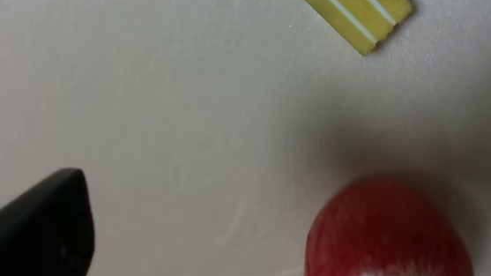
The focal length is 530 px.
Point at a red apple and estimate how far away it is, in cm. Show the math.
Pixel: (379, 231)
Opposite edges: (310, 229), (454, 229)
Size in the image = 454 - 310 = 144 px
True size ≈ 6.3 cm
Depth = focal length × true size / size in the image = 530 × 6.3 / 144 = 23.2 cm
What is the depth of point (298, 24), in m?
0.263
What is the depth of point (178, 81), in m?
0.270
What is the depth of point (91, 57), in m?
0.268
